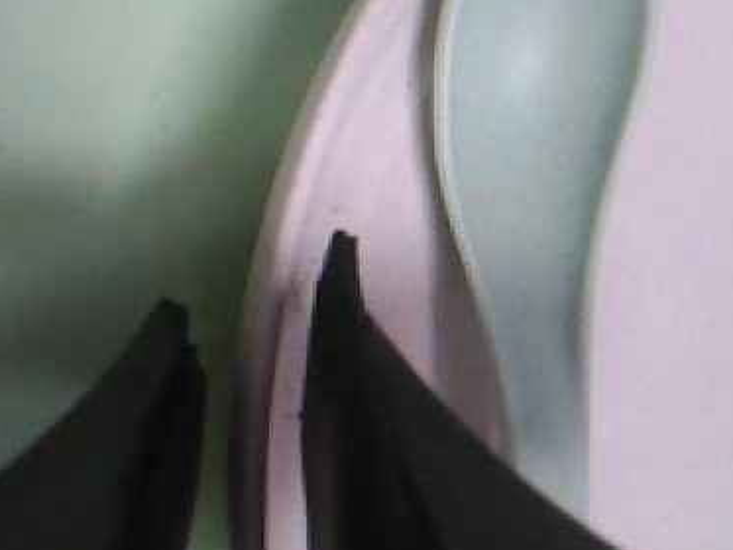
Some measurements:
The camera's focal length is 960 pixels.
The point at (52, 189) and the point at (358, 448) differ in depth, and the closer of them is the point at (358, 448).
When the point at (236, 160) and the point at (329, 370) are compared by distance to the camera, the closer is the point at (329, 370).
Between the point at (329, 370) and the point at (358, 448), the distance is 1.7cm.
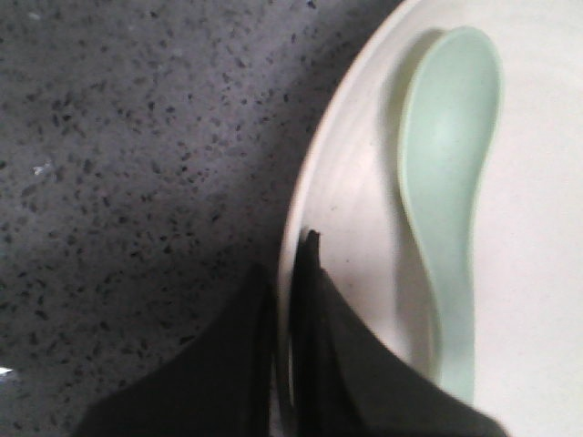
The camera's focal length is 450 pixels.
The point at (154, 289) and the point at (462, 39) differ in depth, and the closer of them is the point at (154, 289).
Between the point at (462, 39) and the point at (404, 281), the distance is 8.6cm.
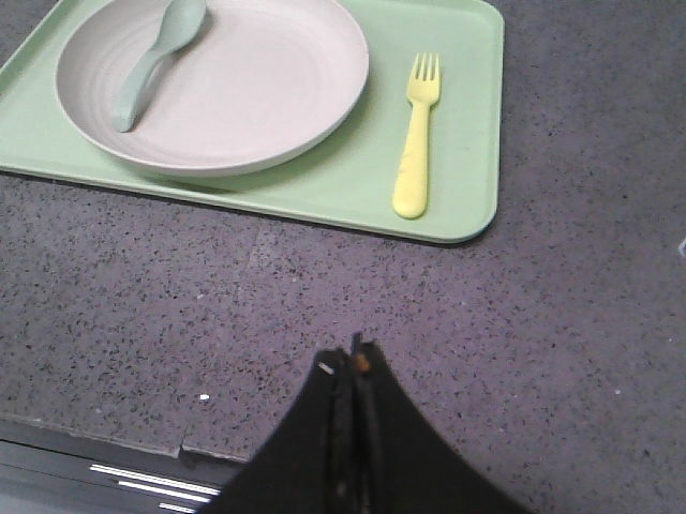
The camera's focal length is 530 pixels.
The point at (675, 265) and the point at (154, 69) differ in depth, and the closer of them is the point at (675, 265).
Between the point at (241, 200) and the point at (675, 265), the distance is 27.1cm.
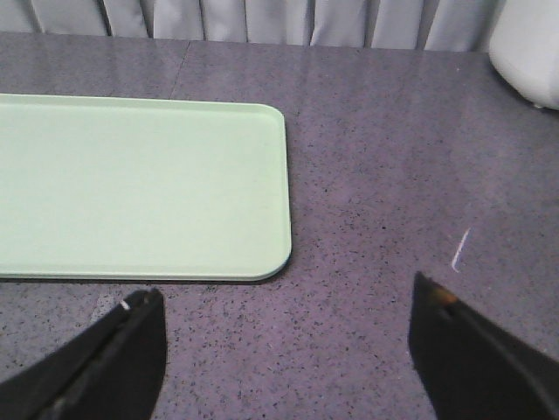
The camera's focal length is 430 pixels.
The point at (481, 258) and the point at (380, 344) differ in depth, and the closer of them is the point at (380, 344).
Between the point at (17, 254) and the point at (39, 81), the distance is 30.0cm.
